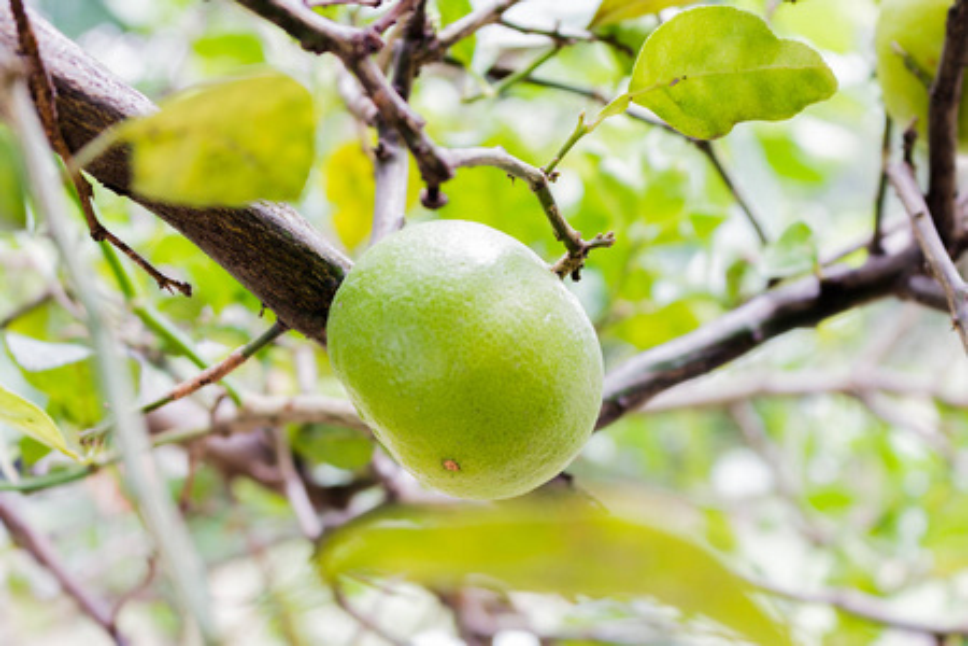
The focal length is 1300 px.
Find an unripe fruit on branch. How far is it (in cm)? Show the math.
Location: (467, 358)
Edges: (371, 248), (562, 468)
Span in pixels = √((562 − 371)² + (468 − 248)²) = 291 px
Real span ≈ 6.5 cm
Distance from the camera = focal length × real span / span in pixels = 1300 × 6.5 / 291 = 29.0 cm
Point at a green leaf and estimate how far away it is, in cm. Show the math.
Location: (226, 143)
Edges: (134, 162), (312, 125)
Span in pixels = √((312 − 134)² + (162 − 125)²) = 182 px
Real span ≈ 3.5 cm
Distance from the camera = focal length × real span / span in pixels = 1300 × 3.5 / 182 = 25.0 cm
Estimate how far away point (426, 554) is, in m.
0.230
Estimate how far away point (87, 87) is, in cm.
28.3
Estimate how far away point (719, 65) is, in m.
0.303
